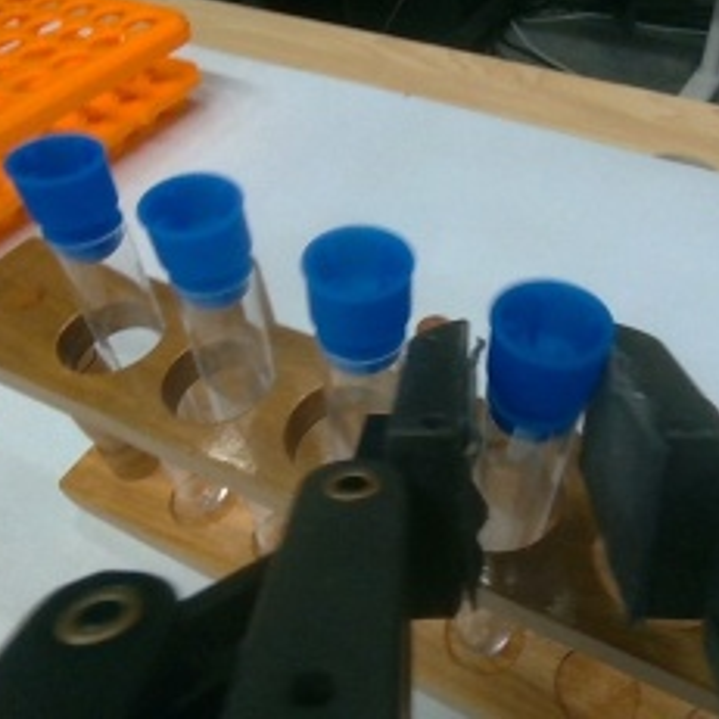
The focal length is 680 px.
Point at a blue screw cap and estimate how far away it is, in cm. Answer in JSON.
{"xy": [356, 259], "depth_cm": 10.0}
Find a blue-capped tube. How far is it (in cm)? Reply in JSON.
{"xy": [191, 210], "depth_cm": 11.1}
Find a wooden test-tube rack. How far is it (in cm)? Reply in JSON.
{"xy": [620, 661], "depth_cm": 9.7}
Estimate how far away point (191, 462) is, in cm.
12.8
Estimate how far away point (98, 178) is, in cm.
11.9
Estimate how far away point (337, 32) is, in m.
0.482
